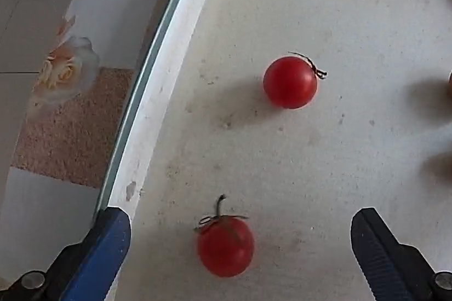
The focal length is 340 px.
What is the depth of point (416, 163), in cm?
14.0
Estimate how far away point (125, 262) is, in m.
0.13
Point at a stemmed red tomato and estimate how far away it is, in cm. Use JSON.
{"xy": [224, 245], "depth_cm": 11.7}
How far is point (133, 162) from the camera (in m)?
0.13
